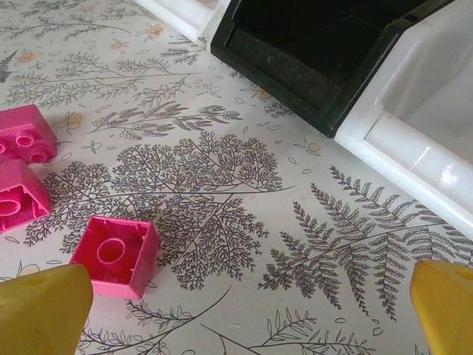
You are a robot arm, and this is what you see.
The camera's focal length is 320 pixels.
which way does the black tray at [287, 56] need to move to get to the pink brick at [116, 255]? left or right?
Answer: left
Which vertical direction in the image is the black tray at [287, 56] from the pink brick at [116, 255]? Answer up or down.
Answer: up
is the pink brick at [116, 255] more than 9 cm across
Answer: no
